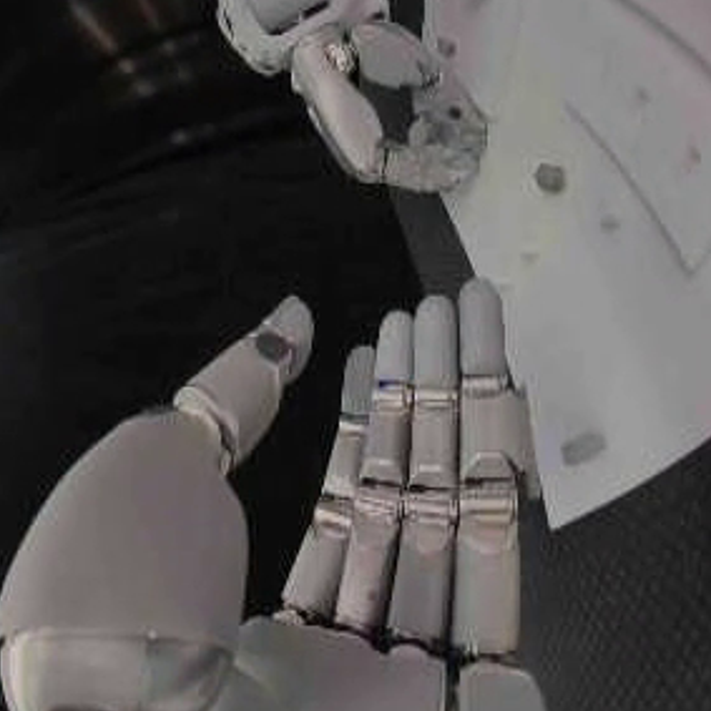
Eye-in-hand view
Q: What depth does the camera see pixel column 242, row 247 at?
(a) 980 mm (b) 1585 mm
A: (a)
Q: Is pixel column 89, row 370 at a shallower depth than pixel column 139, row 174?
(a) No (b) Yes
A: (b)
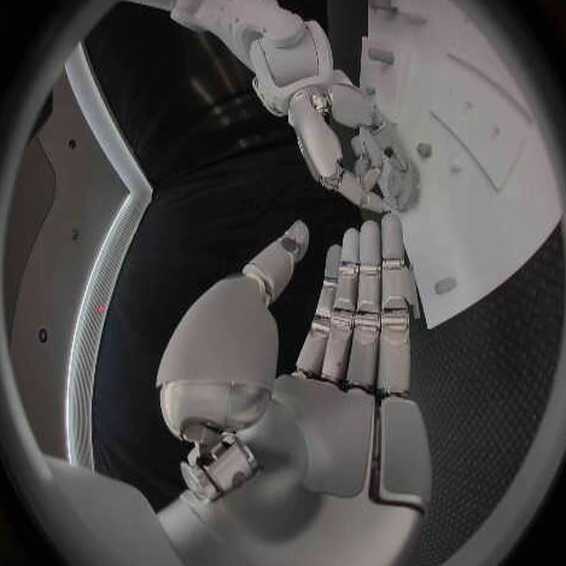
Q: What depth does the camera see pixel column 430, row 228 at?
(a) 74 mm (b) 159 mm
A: (b)
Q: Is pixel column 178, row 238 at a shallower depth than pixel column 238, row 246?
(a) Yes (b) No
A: (b)
